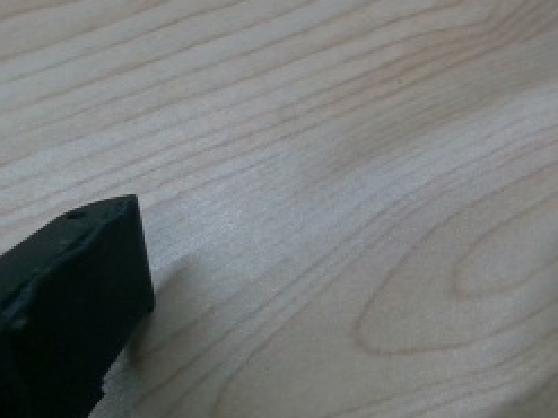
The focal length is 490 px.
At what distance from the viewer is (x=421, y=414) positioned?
0.085 meters

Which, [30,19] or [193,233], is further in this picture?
[30,19]

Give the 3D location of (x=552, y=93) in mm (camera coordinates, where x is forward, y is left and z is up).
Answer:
(110, -65, 28)

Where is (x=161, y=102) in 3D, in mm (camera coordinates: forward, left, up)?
(122, 27, 25)

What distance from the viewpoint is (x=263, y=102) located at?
0.390 ft

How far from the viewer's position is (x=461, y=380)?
0.087 meters

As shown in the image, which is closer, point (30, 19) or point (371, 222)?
point (371, 222)

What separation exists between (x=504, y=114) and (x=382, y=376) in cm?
6.7

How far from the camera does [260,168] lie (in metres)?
0.111

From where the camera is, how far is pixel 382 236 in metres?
0.101

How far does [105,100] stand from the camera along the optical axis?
0.124 metres

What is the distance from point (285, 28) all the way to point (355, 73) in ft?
0.075

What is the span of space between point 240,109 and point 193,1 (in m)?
0.038

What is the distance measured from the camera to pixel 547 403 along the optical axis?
0.083m

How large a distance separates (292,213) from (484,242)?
4.1 cm

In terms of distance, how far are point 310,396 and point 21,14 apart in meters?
0.122

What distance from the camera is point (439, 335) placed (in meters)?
0.091

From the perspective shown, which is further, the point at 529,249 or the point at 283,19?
the point at 283,19

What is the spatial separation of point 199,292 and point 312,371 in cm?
2.8

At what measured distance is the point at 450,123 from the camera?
11.0cm

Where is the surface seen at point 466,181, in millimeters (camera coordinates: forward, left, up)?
(104, -41, 6)
